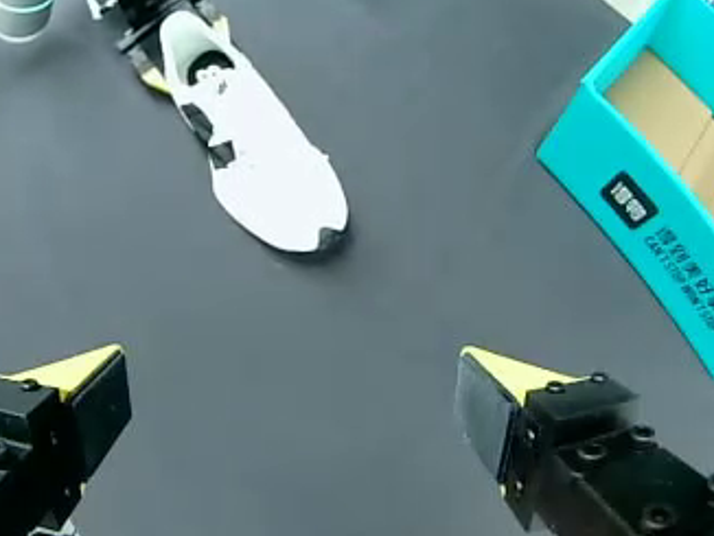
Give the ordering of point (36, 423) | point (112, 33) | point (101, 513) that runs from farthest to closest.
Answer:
point (112, 33)
point (101, 513)
point (36, 423)

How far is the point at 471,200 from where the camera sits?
1.552 ft

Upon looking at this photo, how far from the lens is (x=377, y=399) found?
42.7 cm

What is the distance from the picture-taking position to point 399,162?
48.4 centimetres

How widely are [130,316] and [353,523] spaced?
0.311m

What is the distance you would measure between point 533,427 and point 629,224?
16.67 inches

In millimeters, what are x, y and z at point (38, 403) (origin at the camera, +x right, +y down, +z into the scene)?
(-57, 28, 68)

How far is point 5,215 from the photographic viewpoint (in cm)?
47.2

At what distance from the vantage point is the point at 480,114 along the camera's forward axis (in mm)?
497

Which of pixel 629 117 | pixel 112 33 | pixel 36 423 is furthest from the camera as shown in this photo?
pixel 112 33

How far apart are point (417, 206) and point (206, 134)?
0.751 ft

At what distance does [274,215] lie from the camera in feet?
1.403

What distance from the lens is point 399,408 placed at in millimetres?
425

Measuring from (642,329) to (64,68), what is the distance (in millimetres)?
830

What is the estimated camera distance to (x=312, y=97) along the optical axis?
50.4cm

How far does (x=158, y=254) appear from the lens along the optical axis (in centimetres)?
46.0

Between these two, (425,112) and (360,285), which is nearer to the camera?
(360,285)

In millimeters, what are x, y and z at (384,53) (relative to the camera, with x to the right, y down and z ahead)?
(39, -259, 519)

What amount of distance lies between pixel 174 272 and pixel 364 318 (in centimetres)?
20.2

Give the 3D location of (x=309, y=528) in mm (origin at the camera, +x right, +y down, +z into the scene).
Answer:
(-36, 256, 396)

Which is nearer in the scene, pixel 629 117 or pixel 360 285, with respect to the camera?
pixel 360 285

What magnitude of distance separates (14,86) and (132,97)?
0.804ft

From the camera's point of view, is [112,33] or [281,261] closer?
[281,261]
